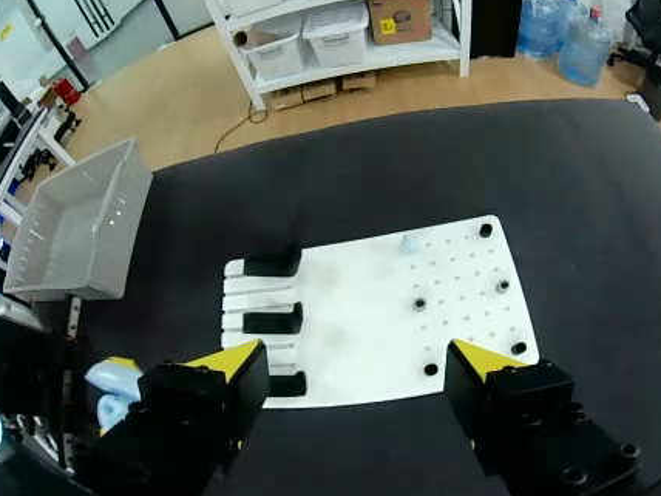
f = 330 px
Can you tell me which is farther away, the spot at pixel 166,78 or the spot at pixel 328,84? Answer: spot at pixel 166,78
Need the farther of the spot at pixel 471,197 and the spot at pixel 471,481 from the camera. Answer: spot at pixel 471,197
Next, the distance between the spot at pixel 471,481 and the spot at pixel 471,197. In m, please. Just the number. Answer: 0.285
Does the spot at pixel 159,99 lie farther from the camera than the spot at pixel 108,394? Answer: Yep
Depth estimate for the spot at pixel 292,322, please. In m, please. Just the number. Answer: 0.281
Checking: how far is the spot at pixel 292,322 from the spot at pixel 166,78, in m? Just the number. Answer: 2.930
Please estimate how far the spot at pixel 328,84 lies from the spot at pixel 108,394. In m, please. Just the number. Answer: 1.733
